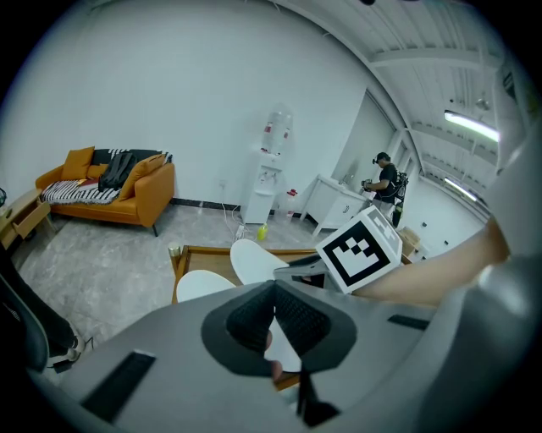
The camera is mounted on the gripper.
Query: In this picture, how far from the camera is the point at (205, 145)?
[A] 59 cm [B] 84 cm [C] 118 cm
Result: [C]
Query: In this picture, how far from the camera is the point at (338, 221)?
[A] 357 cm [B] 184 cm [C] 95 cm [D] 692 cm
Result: [B]
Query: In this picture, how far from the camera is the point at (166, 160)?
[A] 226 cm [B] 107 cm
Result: [B]
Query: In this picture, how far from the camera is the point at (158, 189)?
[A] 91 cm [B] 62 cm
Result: [A]
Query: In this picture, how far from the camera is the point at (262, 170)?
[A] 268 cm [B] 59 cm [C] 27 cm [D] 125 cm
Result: [D]
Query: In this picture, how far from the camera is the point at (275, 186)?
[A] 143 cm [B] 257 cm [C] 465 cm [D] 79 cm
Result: [A]
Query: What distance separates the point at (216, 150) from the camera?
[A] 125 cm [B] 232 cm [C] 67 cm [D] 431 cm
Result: [A]
